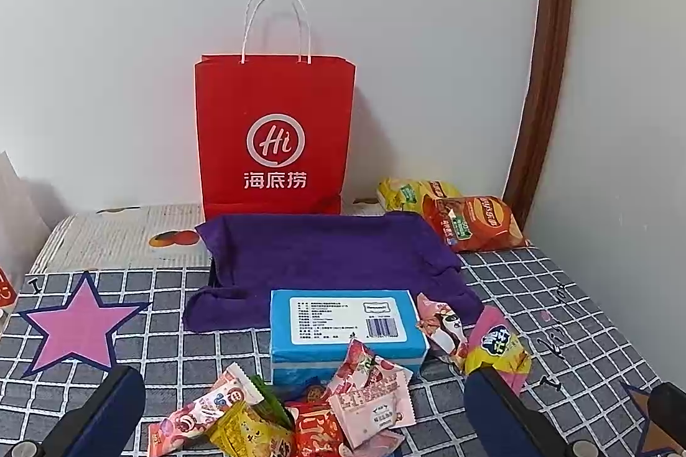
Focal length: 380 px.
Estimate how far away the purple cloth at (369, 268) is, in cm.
52.2
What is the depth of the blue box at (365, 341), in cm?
37.8
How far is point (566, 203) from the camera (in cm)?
68.2
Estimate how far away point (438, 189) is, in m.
0.688
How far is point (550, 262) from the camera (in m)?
0.604
